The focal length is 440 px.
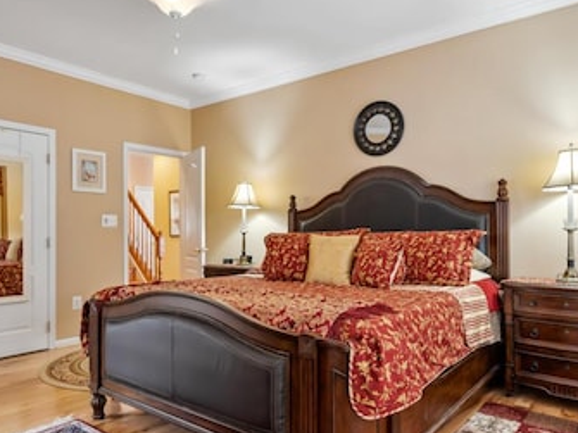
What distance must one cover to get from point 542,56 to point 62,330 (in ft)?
15.6

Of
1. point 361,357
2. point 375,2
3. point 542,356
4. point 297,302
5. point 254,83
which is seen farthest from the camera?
point 254,83

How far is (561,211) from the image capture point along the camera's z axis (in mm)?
3085

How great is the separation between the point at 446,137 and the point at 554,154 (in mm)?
795

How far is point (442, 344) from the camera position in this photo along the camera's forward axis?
6.98 feet

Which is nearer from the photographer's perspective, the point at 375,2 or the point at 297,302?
the point at 297,302

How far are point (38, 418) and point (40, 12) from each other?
2.83 metres

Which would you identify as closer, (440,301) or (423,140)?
(440,301)

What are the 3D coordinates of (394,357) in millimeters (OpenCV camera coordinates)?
(406, 545, 1677)

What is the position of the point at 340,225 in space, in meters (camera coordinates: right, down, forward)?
(0.48, 0.09, 4.08)

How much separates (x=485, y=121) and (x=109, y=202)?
12.2ft

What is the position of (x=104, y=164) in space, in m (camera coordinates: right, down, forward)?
(-1.93, -0.53, 4.71)

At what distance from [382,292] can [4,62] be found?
386 centimetres

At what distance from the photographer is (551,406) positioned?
2747 millimetres

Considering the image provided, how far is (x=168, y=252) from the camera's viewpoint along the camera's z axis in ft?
24.4

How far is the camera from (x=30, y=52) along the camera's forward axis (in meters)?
4.13

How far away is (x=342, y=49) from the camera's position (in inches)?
159

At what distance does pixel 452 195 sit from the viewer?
3.52 m

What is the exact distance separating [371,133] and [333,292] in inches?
73.5

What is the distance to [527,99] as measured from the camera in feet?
10.7

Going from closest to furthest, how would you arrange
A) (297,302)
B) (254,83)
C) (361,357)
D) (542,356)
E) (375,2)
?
(361,357) → (297,302) → (542,356) → (375,2) → (254,83)

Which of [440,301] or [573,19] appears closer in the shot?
[440,301]

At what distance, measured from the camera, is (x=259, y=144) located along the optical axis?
491 cm
